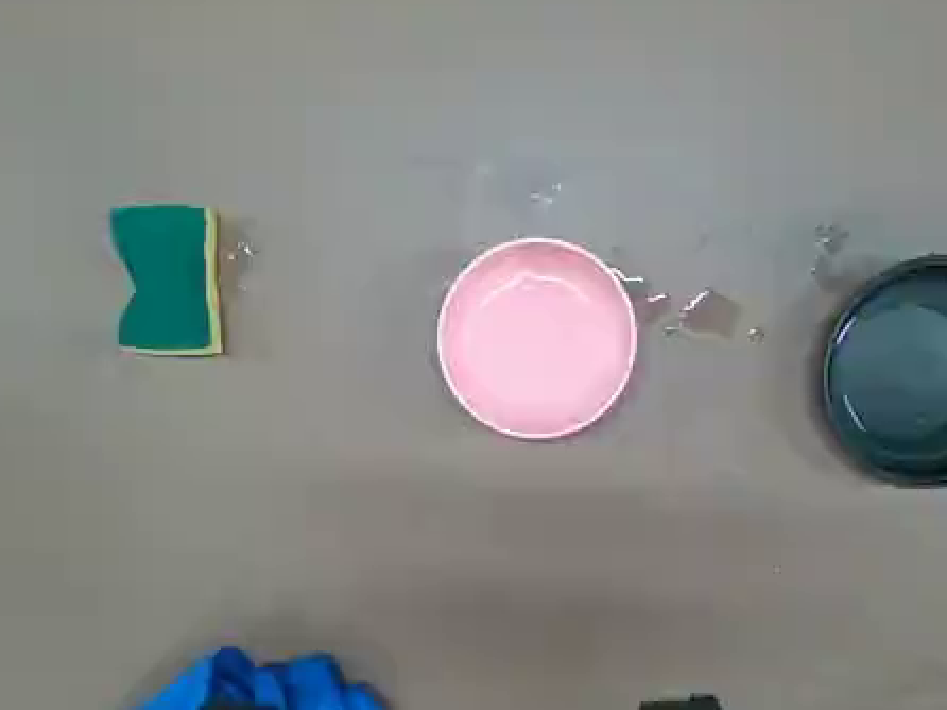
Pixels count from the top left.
Would pulling the sponge to the left bring it closer to the centre of the photo?
Answer:
no
If you stood in front of the camera facing into its lens, which hand would be on the side of the pan at (941,373): left or right?
Answer:
left
